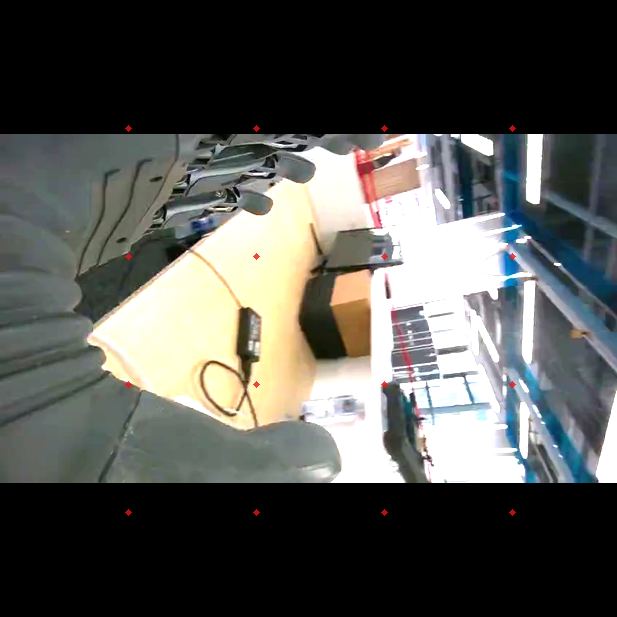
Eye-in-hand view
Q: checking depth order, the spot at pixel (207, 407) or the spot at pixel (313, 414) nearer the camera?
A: spot at pixel (207, 407)
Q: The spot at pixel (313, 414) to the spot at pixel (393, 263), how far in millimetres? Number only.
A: 644
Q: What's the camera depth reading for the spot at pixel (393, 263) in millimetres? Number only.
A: 1204
